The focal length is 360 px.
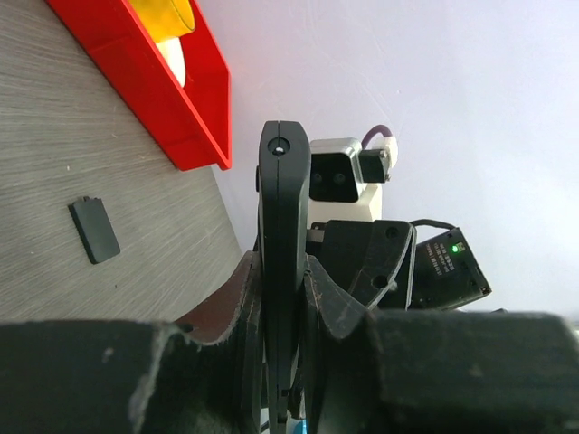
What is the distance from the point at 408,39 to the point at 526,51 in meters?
0.210

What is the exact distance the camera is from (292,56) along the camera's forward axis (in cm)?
67.1

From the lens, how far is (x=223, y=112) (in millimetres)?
602

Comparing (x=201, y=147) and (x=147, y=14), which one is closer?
(x=147, y=14)

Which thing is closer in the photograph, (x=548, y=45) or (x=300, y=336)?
(x=300, y=336)

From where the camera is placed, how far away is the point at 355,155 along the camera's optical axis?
239mm

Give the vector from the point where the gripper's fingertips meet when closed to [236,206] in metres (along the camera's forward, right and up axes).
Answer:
(0.588, -0.108, 0.044)

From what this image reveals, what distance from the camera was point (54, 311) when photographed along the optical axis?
0.259 m

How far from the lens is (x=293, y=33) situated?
66.0cm

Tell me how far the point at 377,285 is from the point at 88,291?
242mm

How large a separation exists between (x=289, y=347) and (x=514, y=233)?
0.755 metres

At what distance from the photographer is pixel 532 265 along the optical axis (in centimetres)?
72.9

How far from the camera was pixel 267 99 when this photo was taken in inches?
27.40

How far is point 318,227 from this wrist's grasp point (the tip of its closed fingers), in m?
0.115

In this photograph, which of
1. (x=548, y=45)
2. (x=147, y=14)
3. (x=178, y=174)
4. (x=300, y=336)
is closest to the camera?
(x=300, y=336)

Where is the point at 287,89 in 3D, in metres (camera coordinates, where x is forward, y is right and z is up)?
(0.687, -0.006, 0.252)

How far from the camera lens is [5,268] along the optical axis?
9.17 inches

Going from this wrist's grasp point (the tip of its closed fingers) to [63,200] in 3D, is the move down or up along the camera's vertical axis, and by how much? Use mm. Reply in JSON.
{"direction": "up", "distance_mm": 34}

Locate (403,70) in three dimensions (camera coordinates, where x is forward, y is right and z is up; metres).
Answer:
(0.658, 0.210, 0.278)

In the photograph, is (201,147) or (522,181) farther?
(522,181)

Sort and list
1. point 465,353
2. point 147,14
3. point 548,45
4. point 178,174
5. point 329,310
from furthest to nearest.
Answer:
point 548,45 > point 178,174 > point 147,14 > point 329,310 > point 465,353

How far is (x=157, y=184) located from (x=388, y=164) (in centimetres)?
31.8

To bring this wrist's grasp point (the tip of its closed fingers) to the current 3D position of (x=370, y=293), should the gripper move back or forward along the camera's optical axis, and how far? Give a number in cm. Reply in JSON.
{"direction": "forward", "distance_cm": 3.9}

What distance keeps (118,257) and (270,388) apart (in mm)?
276

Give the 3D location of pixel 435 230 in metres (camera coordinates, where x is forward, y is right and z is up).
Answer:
(0.730, 0.299, -0.023)

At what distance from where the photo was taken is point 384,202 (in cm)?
72.7

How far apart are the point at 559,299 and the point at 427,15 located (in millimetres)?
636
